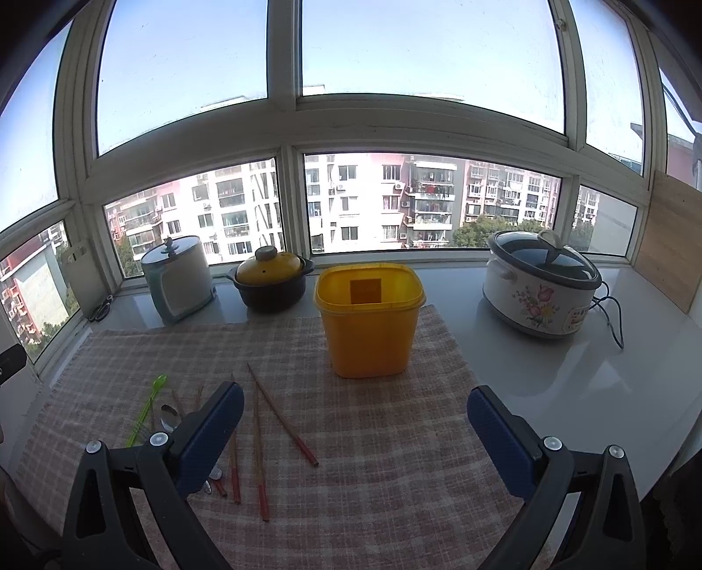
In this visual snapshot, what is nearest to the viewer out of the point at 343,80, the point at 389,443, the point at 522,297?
the point at 389,443

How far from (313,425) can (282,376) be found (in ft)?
0.349

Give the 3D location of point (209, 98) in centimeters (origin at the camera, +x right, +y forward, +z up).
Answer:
(-35.2, 44.1, 50.4)

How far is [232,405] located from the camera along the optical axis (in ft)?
0.316

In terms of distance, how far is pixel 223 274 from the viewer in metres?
0.703

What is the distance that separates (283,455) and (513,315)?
46.0cm

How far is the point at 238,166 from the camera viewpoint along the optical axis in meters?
0.585

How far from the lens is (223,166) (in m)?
0.562

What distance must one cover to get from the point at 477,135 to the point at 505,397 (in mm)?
597

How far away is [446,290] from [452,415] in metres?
0.352

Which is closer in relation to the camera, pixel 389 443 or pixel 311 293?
pixel 389 443

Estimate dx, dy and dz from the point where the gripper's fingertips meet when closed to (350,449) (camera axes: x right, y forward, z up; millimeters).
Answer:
(-5, 174, -143)

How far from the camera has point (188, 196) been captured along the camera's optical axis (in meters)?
0.606

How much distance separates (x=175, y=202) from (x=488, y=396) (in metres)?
0.830

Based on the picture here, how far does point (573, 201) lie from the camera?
0.641 meters

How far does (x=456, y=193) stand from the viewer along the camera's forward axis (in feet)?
2.231

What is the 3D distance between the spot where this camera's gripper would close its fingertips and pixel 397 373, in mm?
295

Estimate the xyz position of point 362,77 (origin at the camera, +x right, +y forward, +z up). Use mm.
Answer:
(22, 491, 561)

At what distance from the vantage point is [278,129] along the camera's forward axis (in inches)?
19.48

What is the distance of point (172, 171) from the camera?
20.33 inches

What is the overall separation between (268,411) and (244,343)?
17.0 cm

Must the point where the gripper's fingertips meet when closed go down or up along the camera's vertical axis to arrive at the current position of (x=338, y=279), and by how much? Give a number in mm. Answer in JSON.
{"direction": "up", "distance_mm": 75}

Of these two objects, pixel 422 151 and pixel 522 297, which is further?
pixel 422 151

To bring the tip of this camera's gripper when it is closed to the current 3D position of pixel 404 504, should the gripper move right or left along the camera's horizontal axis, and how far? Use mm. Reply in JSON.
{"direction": "right", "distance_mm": 55}

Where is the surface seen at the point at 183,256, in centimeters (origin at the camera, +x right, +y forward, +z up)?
(-37.2, 49.9, 10.6)

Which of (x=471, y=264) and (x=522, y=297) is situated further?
(x=471, y=264)

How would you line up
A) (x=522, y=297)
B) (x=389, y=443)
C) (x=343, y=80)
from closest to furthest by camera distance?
(x=389, y=443) < (x=522, y=297) < (x=343, y=80)
